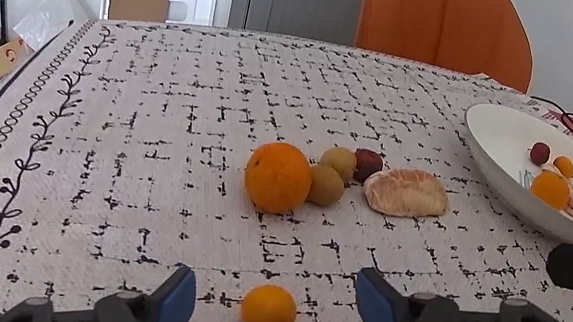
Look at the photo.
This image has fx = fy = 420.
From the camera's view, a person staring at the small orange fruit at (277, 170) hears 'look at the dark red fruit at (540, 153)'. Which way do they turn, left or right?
Right
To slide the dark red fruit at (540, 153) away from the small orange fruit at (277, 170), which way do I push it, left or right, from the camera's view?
Right
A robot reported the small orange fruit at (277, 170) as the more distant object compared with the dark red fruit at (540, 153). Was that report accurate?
No
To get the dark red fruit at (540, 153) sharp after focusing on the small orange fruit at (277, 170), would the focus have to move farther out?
Yes
